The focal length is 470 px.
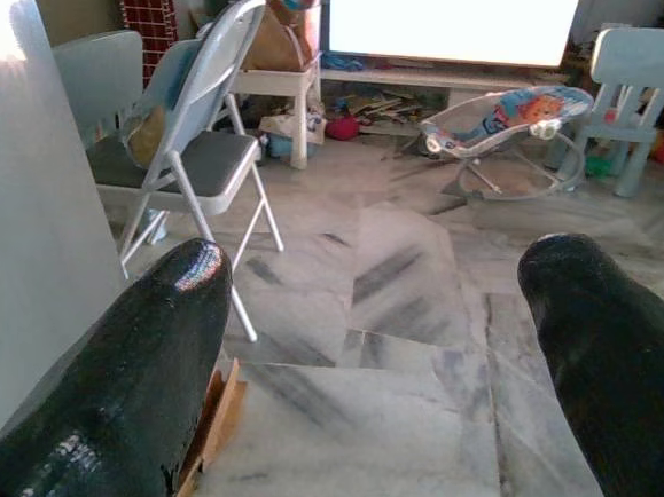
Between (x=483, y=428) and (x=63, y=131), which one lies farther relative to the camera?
(x=483, y=428)

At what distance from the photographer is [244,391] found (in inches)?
39.80

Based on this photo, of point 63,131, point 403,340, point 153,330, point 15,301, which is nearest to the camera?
point 153,330

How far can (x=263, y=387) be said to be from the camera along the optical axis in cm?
101.8

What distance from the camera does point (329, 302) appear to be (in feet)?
4.117

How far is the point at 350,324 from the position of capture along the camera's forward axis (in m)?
1.186

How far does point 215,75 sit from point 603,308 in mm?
911

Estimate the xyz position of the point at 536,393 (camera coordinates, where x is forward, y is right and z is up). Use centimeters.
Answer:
(102.3, 45.9, -32.7)

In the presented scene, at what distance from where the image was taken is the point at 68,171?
0.611m

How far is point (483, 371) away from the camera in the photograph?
1069 mm

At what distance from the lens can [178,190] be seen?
0.932 metres

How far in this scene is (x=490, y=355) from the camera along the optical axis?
1.109 metres

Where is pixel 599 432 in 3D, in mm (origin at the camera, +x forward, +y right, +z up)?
(73, 43, -30)

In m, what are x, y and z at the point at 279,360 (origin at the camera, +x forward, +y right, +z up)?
(1.085, -0.124, -0.263)

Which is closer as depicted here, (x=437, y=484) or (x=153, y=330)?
(x=153, y=330)

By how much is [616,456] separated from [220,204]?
36.94 inches

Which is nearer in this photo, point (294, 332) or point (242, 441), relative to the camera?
point (242, 441)

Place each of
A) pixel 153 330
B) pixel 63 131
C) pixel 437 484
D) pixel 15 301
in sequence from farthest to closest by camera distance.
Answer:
pixel 437 484 > pixel 63 131 > pixel 15 301 > pixel 153 330

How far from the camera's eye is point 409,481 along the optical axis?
2.819 ft

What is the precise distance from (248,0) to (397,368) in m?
0.839

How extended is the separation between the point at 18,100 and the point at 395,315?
93.4 centimetres

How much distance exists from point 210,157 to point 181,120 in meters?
0.240

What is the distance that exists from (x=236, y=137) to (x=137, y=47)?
36.0 centimetres
